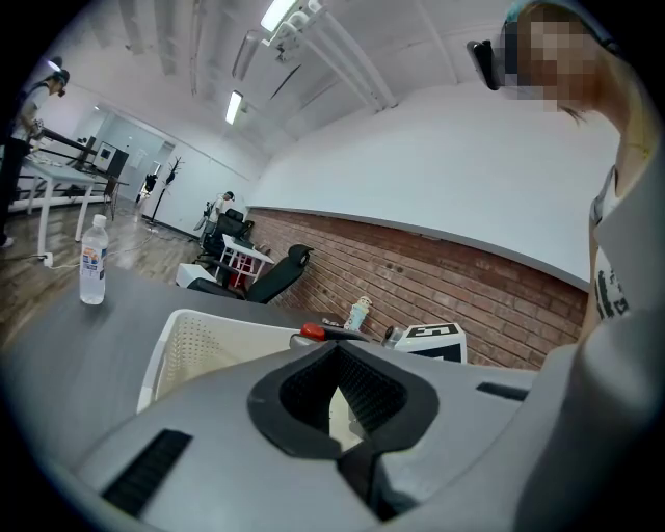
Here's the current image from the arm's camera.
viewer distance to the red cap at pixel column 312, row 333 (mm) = 196
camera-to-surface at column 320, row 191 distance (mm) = 1451
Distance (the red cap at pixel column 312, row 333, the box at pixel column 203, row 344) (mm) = 226
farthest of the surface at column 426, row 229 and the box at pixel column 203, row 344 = surface at column 426, row 229
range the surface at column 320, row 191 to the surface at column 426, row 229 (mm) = 1081
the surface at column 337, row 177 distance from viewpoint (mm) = 1353
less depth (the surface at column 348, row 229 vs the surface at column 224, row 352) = surface at column 224, row 352
